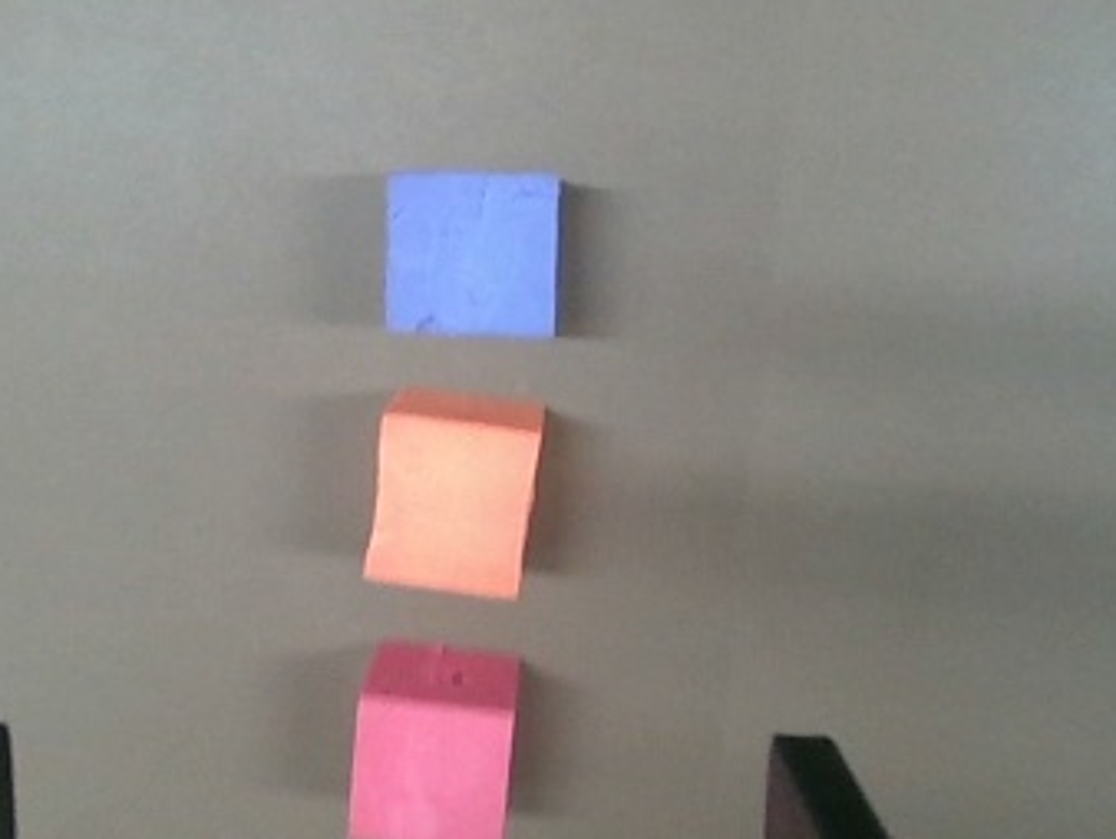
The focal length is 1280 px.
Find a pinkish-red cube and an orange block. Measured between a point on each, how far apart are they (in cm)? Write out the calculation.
Pinkish-red cube: pixel (437, 705), depth ≈ 48.3 cm
Orange block: pixel (457, 450), depth ≈ 47.1 cm
Offset across the image ≈ 9.8 cm
Depth offset = 48.3 - 47.1 = 1.2 cm
Straight-line distance = sqrt(offset across the image^2 + depth offset^2) = sqrt(9.8^2 + 1.2^2) = 9.9 cm
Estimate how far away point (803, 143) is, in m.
0.508
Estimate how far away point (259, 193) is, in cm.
52.2
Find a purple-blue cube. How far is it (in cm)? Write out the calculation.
Position in the image: (473, 236)
Opposite edges: (387, 254), (556, 254)
Apparent size = 556 - 387 = 169 px
True size ≈ 6.1 cm
Distance from the camera = focal length * true size / apparent size = 1280 * 6.1 / 169 = 46.2 cm
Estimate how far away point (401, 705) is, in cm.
48.3
